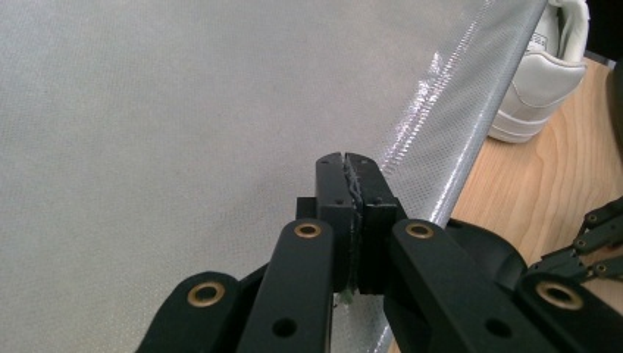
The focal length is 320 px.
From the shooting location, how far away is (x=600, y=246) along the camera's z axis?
0.816ft

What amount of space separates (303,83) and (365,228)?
0.09m

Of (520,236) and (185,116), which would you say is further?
(520,236)

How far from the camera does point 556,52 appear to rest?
1.153 ft

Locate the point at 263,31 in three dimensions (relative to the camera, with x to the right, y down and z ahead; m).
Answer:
(-0.024, -0.072, 0.158)

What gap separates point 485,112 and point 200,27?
0.14 metres

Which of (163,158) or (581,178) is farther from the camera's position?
(581,178)

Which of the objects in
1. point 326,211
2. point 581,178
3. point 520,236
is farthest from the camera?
point 581,178

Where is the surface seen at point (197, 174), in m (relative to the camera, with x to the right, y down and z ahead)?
(-0.048, -0.001, 0.135)

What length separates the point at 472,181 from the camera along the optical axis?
0.34m

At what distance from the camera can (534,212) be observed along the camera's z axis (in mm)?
325

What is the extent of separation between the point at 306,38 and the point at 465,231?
23.1 centimetres

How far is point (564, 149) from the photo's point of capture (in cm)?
36.4

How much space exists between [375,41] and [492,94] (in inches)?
2.42

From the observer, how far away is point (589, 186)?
1.128ft

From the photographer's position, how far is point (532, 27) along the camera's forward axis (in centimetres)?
14.7

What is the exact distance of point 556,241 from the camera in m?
0.31
